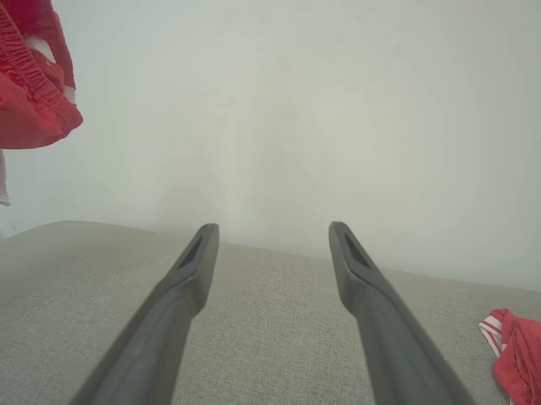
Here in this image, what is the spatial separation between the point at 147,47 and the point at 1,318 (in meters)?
0.537

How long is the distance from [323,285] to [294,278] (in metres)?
0.043

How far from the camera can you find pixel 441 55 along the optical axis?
1.448ft

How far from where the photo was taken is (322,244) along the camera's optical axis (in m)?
0.598

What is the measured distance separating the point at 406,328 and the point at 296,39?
1.780ft

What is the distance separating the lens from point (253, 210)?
0.627 metres

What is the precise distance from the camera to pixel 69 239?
1.680 ft

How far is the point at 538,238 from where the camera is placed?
1.509 feet

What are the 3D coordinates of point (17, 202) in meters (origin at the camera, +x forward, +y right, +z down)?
(0.895, -0.810, -0.001)

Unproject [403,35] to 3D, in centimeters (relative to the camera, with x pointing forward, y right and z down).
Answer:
(45.2, 21.6, -27.0)

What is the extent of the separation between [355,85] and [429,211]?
0.879 ft

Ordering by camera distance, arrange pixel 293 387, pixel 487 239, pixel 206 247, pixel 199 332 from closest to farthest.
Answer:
pixel 206 247
pixel 293 387
pixel 199 332
pixel 487 239

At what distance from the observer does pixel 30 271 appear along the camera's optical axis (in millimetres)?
409

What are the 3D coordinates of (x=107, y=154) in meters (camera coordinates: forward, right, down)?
(0.709, -0.403, -0.119)

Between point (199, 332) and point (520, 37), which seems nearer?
point (199, 332)

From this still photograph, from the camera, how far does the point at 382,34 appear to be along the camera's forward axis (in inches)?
18.12

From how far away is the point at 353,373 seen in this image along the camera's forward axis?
9.60 inches

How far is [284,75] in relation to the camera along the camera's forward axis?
0.525 m

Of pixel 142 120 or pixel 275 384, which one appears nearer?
pixel 275 384

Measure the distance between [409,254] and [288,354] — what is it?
0.389 m

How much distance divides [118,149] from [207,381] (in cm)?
62.3

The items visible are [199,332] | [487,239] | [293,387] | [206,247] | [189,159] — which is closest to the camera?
[206,247]

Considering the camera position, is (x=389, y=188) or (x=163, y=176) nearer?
(x=389, y=188)
